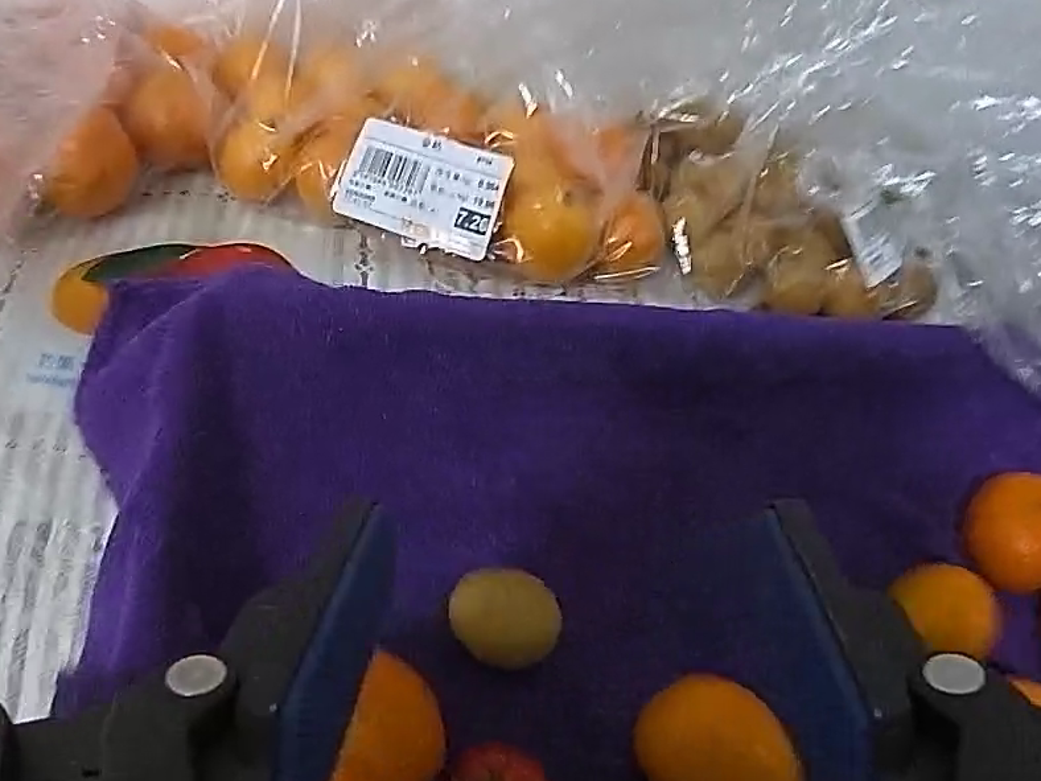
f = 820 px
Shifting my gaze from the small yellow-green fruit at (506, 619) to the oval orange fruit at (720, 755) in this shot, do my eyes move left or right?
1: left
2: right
2
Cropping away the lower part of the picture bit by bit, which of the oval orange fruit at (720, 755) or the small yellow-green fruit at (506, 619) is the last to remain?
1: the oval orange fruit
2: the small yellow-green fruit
2
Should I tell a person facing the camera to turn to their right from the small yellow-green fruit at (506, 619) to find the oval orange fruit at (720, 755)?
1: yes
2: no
2
